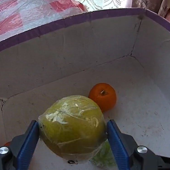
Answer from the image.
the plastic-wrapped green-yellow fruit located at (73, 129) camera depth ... 98 millimeters.
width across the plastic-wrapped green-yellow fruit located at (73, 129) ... 54 millimeters.
